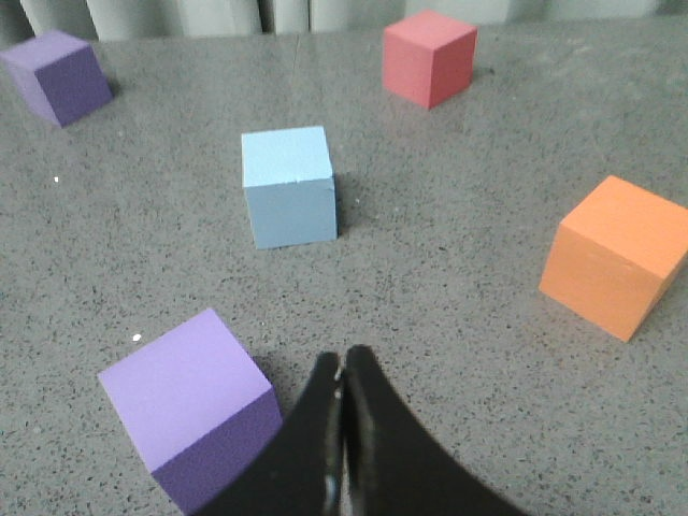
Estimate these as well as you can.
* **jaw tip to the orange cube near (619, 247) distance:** 0.229 meters
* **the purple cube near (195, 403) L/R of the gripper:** left
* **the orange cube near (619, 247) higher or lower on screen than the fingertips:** higher
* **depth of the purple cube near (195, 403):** 0.239 meters
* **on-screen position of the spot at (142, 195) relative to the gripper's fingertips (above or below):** above
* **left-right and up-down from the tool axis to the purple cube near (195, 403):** left 0.069 meters and down 0.079 meters
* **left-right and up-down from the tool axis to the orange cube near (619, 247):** right 0.147 meters and down 0.032 meters
